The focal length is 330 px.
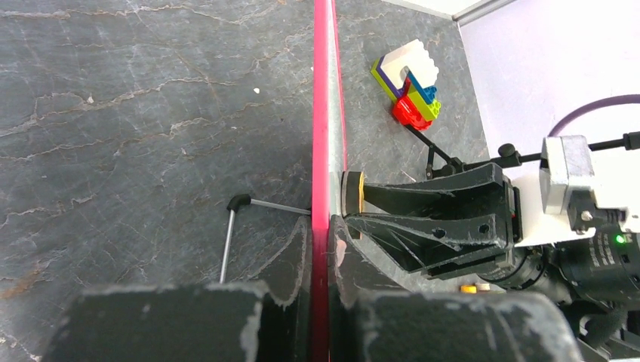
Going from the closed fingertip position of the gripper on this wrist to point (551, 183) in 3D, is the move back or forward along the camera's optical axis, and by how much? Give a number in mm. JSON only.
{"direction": "forward", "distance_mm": 52}

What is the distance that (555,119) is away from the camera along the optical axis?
732mm

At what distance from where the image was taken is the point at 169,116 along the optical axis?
294 mm

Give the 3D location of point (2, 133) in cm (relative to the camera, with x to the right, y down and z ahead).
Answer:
(-21.8, -3.3, 21.8)

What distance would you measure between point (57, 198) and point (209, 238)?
118 mm

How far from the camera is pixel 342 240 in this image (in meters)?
0.11

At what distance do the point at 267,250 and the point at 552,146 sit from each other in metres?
0.27

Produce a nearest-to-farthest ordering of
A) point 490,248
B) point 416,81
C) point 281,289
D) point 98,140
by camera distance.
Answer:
point 281,289, point 490,248, point 98,140, point 416,81

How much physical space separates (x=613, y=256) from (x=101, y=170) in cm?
38.4

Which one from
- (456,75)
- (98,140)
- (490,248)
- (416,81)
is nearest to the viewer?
(490,248)

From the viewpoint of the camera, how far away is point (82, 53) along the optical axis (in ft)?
0.84

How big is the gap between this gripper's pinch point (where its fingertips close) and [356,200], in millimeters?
123

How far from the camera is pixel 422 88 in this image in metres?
0.50

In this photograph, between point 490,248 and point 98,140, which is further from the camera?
point 98,140

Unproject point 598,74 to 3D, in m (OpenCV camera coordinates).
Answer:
(0.564, -0.222, 0.666)

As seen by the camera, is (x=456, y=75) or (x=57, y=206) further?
(x=456, y=75)

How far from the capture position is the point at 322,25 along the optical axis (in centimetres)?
15.1

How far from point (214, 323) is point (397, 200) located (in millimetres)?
273

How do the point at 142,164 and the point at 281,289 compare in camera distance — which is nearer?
the point at 281,289

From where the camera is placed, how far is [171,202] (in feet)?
0.94

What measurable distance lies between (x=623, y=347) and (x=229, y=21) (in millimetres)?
483

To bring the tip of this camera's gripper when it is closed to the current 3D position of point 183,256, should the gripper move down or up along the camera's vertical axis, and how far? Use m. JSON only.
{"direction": "down", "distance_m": 0.047}

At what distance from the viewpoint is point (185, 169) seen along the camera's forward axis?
0.30m

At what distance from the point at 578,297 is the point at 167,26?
44.5 centimetres

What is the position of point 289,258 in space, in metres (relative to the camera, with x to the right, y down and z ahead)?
(-0.011, 0.022, 0.096)

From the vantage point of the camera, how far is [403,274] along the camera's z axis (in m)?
0.50

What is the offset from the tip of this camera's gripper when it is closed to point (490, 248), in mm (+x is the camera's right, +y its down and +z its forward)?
(118, 28, 79)
